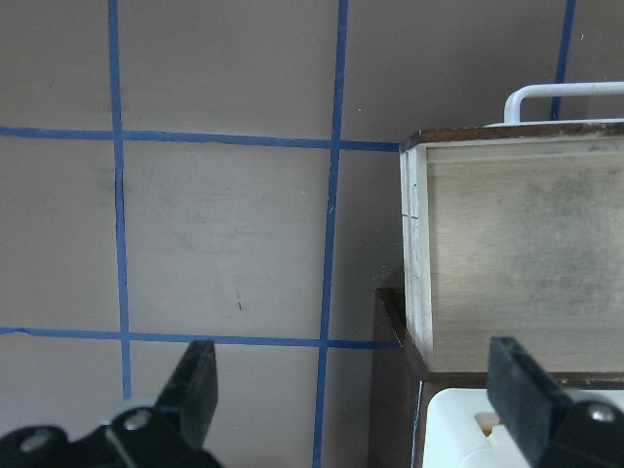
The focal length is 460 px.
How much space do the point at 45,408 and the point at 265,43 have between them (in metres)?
0.512

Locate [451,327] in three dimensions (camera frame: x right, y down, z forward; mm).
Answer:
(119, 85, 412)

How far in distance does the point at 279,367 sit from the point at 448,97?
37.0 centimetres

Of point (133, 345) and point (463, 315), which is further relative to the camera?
point (133, 345)

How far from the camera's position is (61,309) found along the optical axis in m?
0.538

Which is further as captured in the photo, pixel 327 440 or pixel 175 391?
pixel 327 440

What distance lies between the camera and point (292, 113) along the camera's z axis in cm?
49.7

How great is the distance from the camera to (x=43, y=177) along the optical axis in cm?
50.6

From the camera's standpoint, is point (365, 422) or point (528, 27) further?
point (365, 422)

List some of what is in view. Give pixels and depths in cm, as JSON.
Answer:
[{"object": "dark case", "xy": [390, 342], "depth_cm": 44.1}]

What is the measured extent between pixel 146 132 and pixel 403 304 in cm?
33.5

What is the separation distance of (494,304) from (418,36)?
0.944 feet

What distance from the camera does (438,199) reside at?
1.326 feet

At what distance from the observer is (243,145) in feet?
1.651

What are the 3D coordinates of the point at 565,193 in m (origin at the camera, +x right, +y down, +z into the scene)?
(0.220, -0.035, 0.406)

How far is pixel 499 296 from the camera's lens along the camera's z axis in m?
0.410

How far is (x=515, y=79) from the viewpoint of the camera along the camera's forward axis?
493 millimetres

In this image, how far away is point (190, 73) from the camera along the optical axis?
1.599ft
